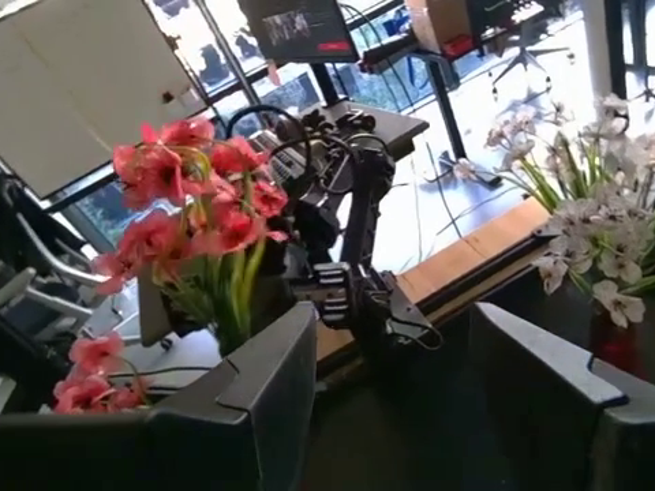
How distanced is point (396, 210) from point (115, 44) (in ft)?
6.211

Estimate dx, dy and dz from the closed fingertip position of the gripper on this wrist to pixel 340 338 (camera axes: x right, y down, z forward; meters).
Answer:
(0.004, 0.139, 0.642)

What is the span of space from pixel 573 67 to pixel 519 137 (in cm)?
328.8

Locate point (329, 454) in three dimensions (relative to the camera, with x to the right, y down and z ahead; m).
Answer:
(0.004, 0.288, 0.607)

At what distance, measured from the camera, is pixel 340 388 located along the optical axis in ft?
2.226

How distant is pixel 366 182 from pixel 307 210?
0.121 metres

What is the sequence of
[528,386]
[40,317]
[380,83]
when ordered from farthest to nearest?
[380,83] > [40,317] > [528,386]

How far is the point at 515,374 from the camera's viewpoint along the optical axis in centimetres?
8.0

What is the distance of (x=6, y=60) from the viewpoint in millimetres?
2543

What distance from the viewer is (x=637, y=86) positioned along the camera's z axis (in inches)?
102.34

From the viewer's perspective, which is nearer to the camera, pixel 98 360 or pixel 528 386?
pixel 528 386

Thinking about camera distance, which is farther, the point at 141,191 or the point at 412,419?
the point at 412,419

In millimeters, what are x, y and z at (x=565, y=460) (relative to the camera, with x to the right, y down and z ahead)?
(37, 33, 65)

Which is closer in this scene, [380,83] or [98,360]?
[98,360]

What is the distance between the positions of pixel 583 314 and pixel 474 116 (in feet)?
9.187

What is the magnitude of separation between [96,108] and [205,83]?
0.679 meters

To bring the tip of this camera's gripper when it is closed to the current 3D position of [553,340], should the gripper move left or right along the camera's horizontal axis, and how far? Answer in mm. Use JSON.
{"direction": "right", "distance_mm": 24}

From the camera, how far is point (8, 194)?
7.168 feet

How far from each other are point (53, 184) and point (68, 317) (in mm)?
1005

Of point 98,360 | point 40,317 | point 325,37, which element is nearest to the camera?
point 98,360

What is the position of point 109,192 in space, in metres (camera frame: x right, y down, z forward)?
(-1.476, -0.359, 3.123)

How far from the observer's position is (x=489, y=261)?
2.425 ft

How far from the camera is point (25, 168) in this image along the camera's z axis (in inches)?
109.82

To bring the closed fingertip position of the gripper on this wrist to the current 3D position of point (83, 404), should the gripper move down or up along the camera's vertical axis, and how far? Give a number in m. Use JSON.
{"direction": "down", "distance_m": 0.087}

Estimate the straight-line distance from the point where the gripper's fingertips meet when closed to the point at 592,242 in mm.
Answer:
318

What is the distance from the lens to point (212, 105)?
303.6 cm

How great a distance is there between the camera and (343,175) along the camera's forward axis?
1.873 feet
